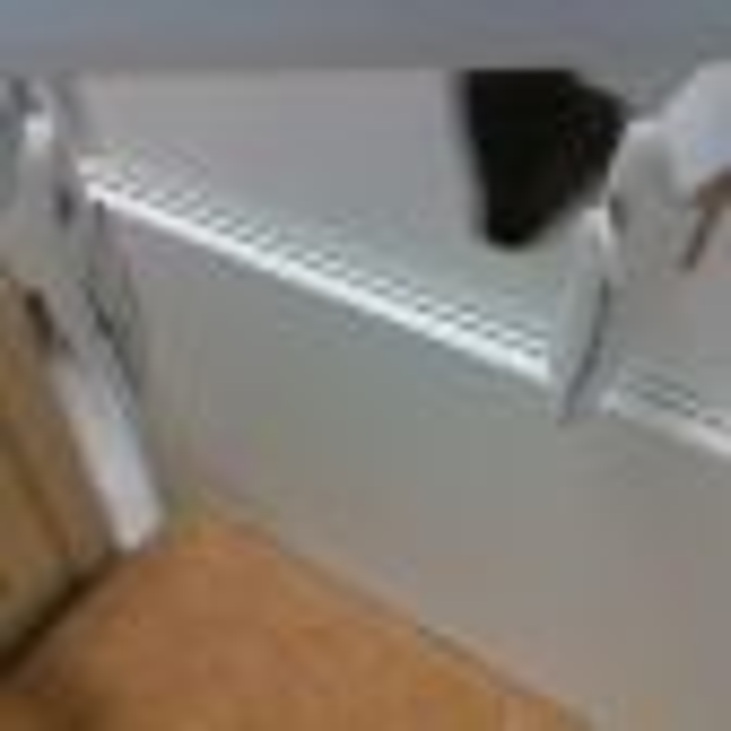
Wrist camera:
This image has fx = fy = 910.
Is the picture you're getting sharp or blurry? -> It's blurry, with soft edges and little fine detail.
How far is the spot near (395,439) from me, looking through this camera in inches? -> About 17.9 inches from the camera.
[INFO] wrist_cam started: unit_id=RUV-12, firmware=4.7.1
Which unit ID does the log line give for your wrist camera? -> RUV-12
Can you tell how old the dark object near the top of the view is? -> No, I can't tell its age from a photo.
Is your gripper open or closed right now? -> It's open, with a wide gap between the two fingers.
